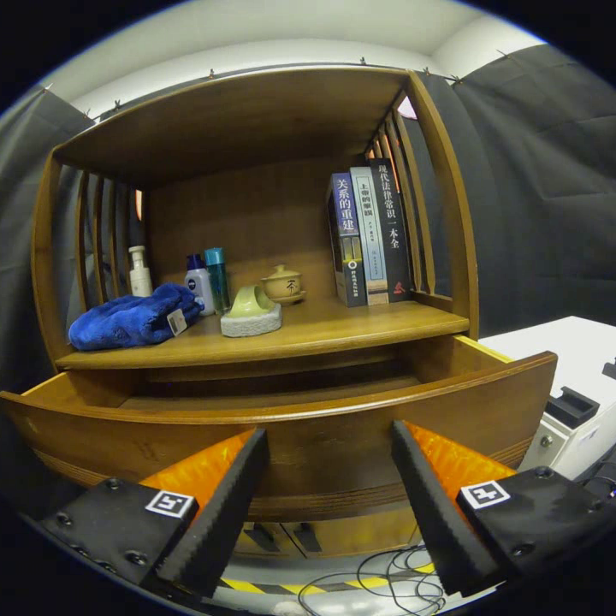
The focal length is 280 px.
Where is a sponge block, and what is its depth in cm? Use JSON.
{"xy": [238, 326], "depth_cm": 32.8}
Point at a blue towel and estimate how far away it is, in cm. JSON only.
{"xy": [124, 323], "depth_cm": 30.7}
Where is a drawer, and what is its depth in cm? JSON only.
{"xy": [109, 422], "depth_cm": 13.0}
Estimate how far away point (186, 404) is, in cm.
40.2
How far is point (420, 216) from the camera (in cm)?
35.1
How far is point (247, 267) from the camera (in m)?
0.623
